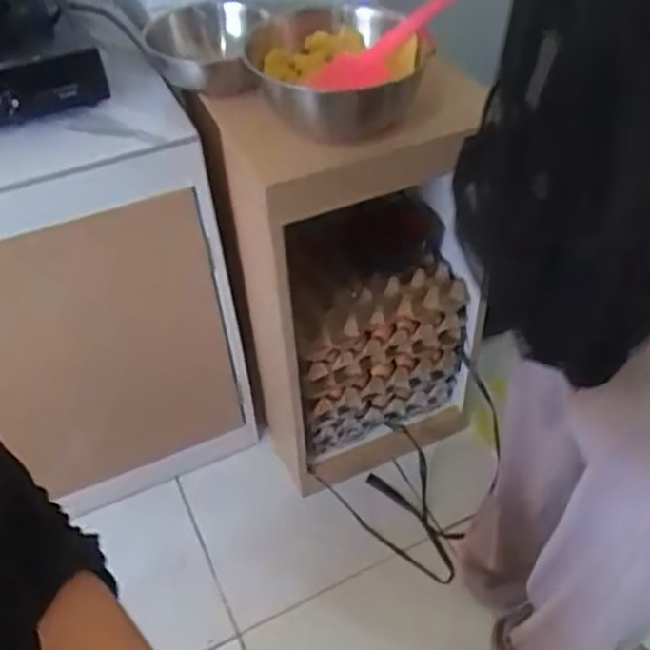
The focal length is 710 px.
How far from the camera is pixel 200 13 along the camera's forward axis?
1008 mm

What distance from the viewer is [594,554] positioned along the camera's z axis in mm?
762

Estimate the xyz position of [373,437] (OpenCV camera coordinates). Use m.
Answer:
(0.093, 0.215, 1.356)

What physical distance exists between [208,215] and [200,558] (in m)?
0.612

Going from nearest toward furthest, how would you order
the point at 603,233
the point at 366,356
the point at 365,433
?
1. the point at 603,233
2. the point at 366,356
3. the point at 365,433

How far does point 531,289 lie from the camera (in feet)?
1.793

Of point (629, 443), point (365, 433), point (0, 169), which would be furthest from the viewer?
point (365, 433)

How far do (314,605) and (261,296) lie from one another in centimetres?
53.8

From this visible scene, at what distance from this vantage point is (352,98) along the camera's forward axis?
814 mm

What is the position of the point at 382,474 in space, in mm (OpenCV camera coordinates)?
(111, 289, 1371)

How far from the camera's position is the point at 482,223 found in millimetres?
621

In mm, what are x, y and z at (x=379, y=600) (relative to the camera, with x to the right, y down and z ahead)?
(93, 473, 1218)

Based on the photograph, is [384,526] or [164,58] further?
[384,526]

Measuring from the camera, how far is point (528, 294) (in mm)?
550

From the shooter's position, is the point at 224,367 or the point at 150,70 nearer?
the point at 150,70

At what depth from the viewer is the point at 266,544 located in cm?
128.1

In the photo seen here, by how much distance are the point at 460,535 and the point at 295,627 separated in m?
0.322

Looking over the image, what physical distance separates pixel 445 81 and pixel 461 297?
0.377m

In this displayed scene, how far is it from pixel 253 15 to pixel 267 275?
37.4 centimetres

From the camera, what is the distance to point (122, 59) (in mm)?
1012

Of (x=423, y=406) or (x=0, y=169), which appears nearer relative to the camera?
(x=0, y=169)

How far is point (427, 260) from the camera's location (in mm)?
1215

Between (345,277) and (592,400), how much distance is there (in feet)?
2.235
